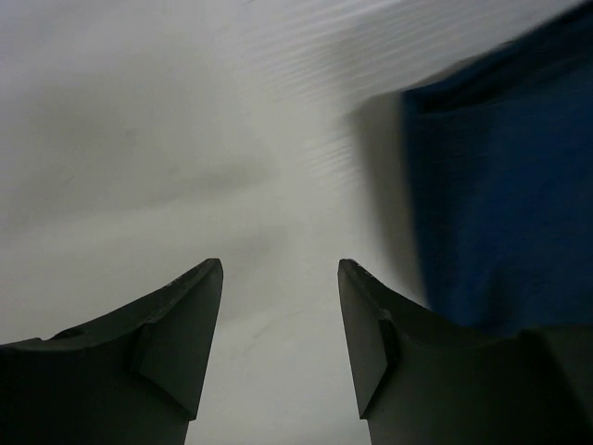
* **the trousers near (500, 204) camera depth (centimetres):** 20
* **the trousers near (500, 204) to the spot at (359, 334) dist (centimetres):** 14
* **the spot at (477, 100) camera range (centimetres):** 17
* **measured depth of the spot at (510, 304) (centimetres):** 25
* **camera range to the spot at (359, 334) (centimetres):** 11
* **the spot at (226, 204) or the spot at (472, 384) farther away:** spot at (226, 204)
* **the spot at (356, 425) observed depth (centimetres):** 33
